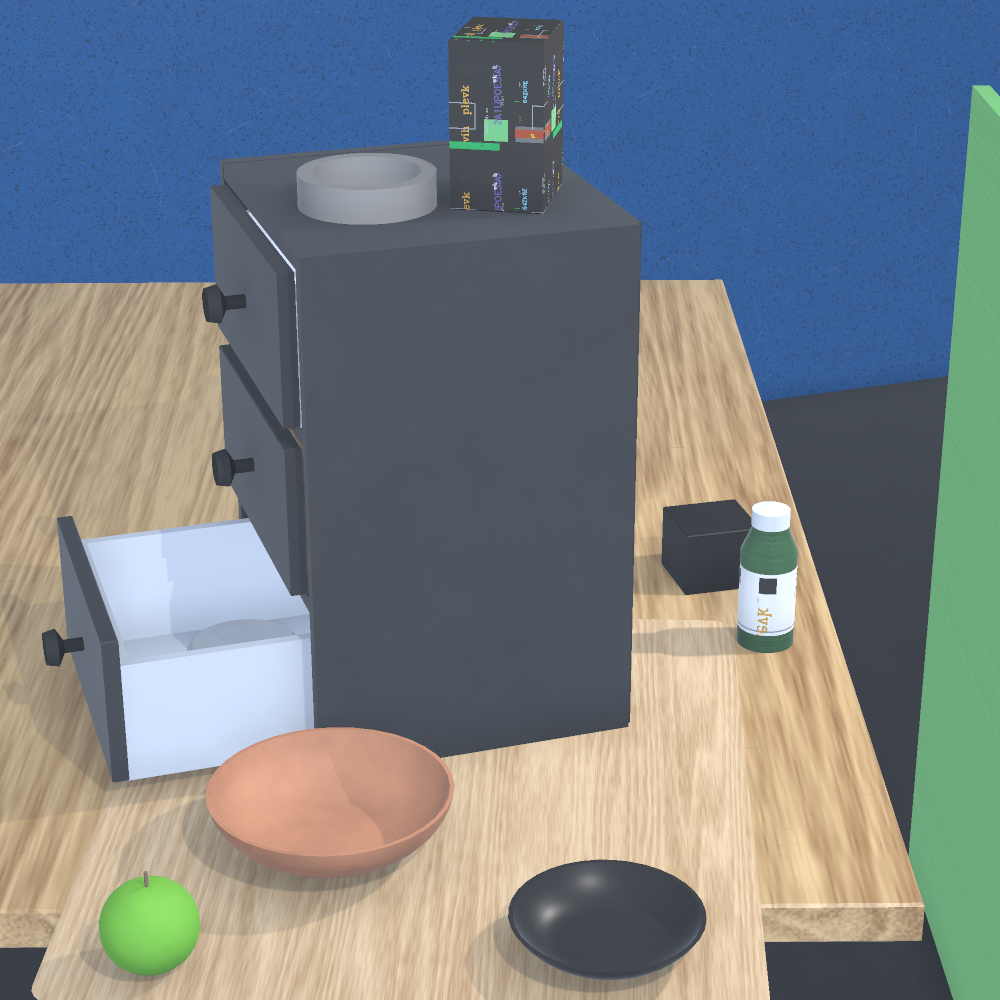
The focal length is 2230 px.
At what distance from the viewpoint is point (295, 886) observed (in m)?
1.46

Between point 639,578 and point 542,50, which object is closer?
point 542,50

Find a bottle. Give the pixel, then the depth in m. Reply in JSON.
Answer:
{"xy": [767, 581], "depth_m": 1.739}

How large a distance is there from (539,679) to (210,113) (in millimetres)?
2494

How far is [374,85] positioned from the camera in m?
4.00

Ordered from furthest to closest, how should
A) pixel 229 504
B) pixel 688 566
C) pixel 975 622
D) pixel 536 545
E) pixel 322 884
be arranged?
pixel 975 622 > pixel 229 504 > pixel 688 566 > pixel 536 545 > pixel 322 884

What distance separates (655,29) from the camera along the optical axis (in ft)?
13.56

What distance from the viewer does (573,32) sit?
408.2 centimetres

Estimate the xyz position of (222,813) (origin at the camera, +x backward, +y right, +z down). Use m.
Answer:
(-1.499, -0.186, 0.210)

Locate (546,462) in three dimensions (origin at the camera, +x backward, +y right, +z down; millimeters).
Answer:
(-1549, 32, -26)

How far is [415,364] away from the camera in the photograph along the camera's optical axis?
4.886 feet

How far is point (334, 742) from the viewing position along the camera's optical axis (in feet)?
5.15

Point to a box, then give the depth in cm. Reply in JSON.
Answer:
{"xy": [506, 114], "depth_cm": 150.2}

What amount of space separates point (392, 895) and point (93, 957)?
0.20 m

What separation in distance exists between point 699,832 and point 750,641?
0.28m

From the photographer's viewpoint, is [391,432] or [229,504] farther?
[229,504]

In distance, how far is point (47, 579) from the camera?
1.89m

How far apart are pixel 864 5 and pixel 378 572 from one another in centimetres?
299.6

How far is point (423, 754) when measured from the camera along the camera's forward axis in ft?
5.06
